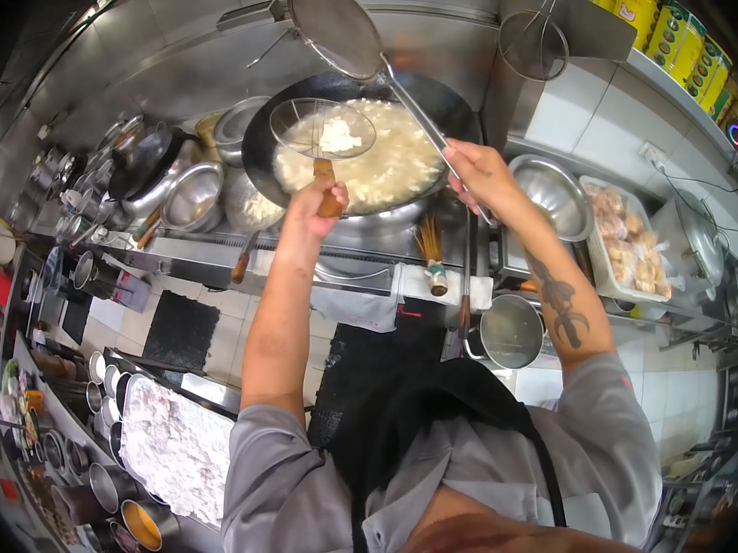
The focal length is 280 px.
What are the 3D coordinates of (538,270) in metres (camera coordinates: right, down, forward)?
(0.214, -0.008, 0.313)

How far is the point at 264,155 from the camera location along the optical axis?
2.460 feet

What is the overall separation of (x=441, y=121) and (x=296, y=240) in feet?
2.36

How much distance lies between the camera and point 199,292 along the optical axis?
1.68m

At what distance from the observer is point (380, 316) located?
1.00 metres

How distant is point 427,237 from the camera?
33.53 inches

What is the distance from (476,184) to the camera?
0.31 metres

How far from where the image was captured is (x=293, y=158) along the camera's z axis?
820 millimetres

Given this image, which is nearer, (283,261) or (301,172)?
(283,261)

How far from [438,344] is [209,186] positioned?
4.414 feet

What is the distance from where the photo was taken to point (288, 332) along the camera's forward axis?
1.183 feet

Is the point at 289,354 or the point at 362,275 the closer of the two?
the point at 289,354

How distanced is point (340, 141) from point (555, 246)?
0.54 meters

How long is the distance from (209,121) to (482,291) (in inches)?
53.73

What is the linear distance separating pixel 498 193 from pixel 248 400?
1.345ft

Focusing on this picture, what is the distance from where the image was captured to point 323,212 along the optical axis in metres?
0.40

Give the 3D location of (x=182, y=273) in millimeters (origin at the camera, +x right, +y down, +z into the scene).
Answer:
(-1164, -23, 1497)

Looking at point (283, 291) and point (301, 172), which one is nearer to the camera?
point (283, 291)

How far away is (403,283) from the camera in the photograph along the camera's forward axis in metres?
0.77

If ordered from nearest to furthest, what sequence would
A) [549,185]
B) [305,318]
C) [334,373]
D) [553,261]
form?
[553,261] < [305,318] < [549,185] < [334,373]

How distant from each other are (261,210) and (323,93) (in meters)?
0.48

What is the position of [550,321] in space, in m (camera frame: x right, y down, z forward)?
(0.244, 0.059, 0.321)

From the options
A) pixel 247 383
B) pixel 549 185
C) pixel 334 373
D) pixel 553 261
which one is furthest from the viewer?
pixel 334 373
